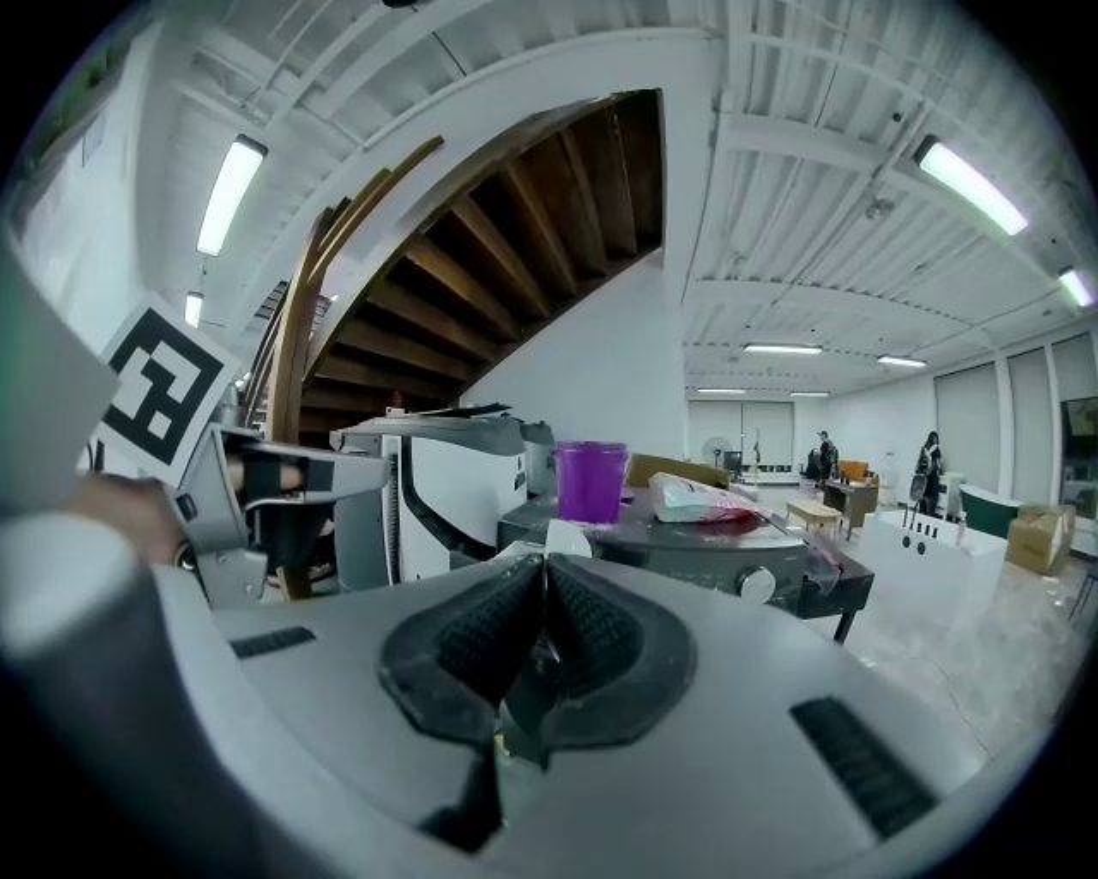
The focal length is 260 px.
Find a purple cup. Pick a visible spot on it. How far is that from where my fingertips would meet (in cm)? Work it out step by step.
Where the fingertips would meet: pixel (531, 552), depth ≈ 10.7 cm
Purple cup: pixel (592, 479), depth ≈ 51.7 cm
Ahead = object depth - fingertip depth = 51.7 - 10.7 = 41.0 cm
Right of the fingertips ≈ 9.9 cm
Down from the fingertips ≈ 4.7 cm
Distance = √(ahead² + right² + down²) = √(41.0² + 9.9² + 4.7²) = 42.4 cm
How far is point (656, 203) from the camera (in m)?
1.312
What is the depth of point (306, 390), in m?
1.166
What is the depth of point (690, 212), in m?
1.165
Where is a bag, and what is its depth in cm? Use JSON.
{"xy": [704, 500], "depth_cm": 49.3}
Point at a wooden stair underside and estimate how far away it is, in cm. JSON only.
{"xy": [515, 258], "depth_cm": 133.7}
